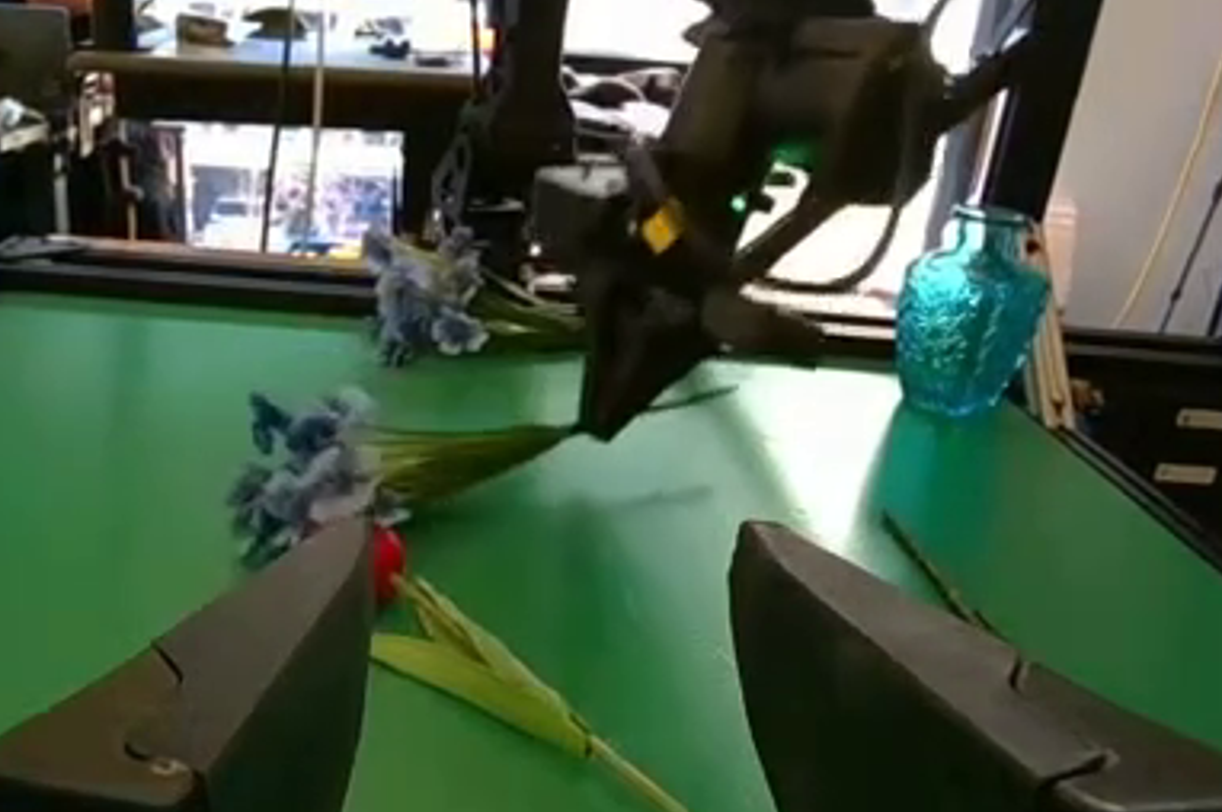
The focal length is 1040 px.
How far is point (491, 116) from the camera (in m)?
0.702
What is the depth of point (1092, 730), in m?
0.064
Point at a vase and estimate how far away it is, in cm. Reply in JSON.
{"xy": [974, 298], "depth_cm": 64.5}
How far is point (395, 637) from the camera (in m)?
0.397
